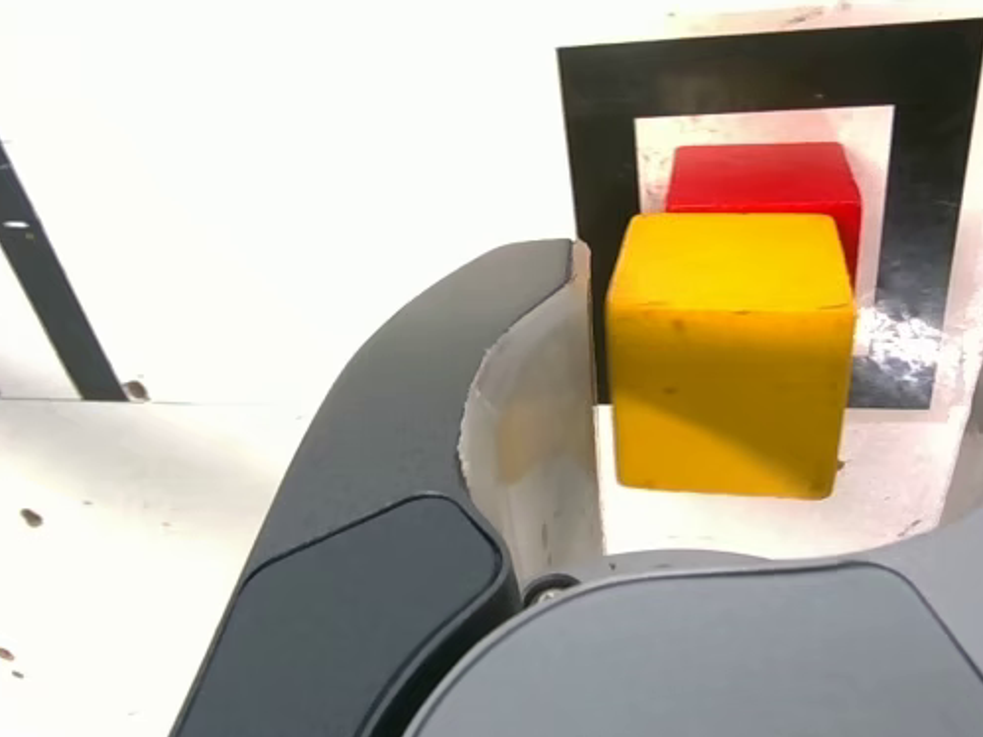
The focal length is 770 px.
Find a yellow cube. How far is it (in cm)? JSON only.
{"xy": [731, 351], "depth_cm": 12.7}
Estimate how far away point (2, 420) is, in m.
0.290
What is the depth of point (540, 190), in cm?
20.7
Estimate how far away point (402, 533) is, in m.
0.071
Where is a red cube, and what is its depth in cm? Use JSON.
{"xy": [767, 172], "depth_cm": 17.3}
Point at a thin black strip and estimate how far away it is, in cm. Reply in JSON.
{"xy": [26, 229], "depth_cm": 24.2}
